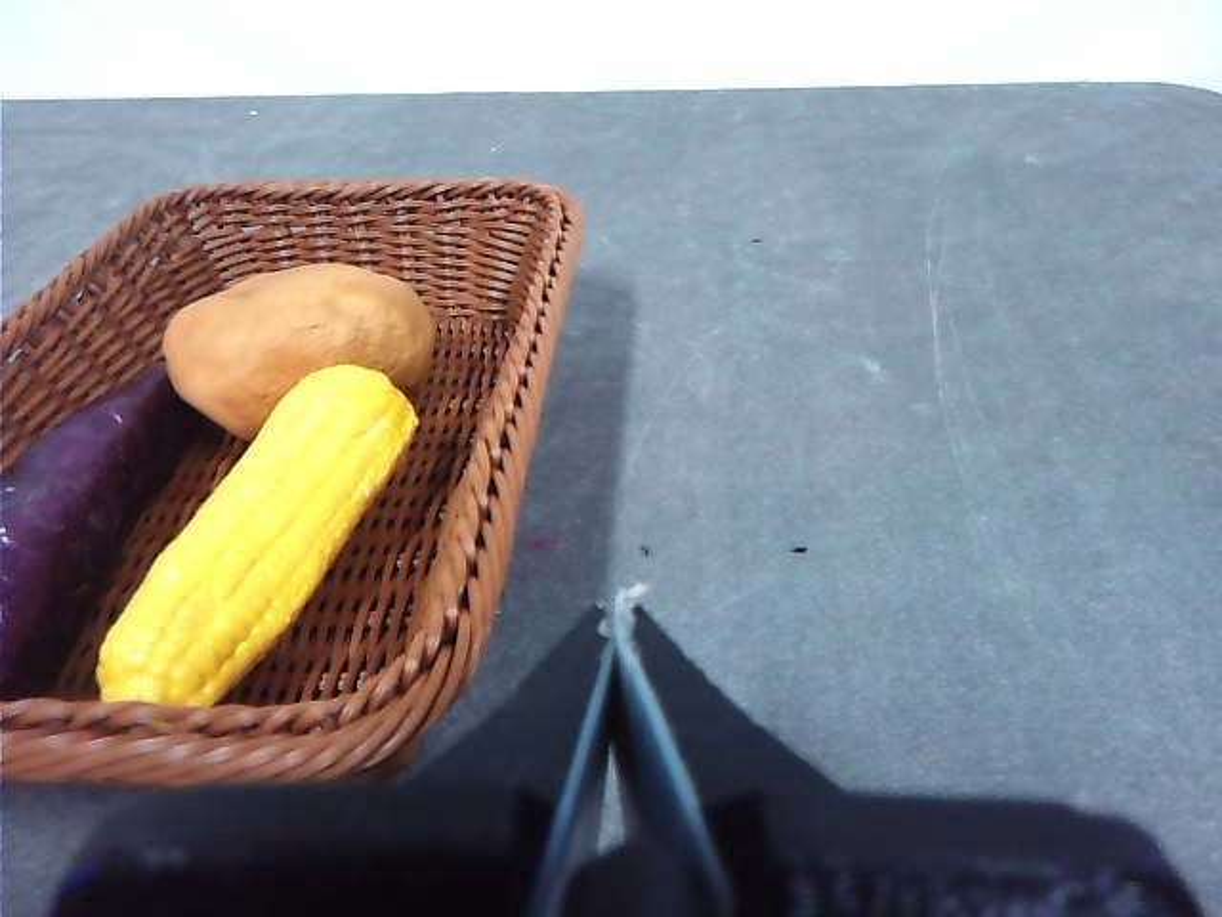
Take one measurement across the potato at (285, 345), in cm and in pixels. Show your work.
Actual size ≈ 8.8 cm
Endpoints: (170, 381), (422, 303)
Apparent size = √((422 - 170)² + (381 - 303)²) = 264 px
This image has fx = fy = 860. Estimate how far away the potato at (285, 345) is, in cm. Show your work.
Depth = focal length × actual size / apparent size = 860 × 8.8 / 264 = 28.7 cm
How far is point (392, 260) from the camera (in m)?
0.39
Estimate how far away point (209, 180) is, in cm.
55.9
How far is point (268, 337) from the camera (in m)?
0.28
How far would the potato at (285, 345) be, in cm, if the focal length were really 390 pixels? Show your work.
Depth = focal length × actual size / apparent size = 390 × 8.8 / 264 = 13.0 cm
